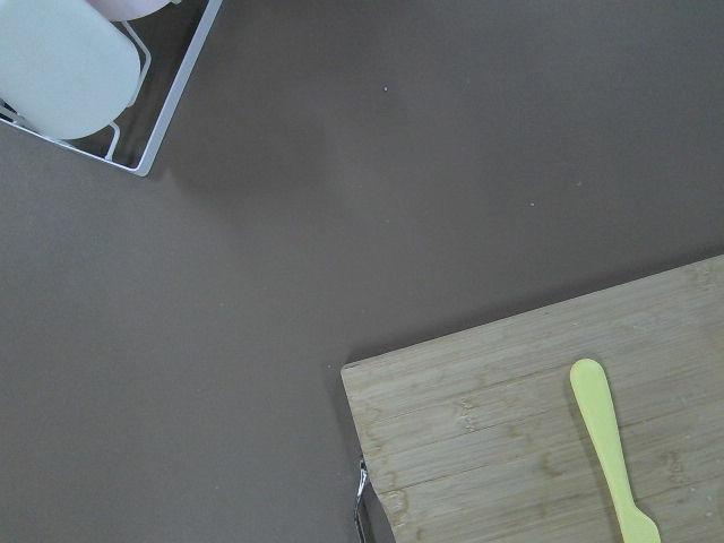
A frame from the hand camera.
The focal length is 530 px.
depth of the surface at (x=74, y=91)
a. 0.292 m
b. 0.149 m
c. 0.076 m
a

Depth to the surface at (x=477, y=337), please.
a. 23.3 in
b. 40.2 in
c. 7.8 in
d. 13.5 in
d

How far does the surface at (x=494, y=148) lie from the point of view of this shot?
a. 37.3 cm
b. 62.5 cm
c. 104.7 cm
a

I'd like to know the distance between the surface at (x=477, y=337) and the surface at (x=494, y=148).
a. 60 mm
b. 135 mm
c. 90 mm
b

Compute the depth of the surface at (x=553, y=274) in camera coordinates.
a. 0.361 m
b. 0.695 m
a

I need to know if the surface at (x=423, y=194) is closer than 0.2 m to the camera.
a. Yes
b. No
b

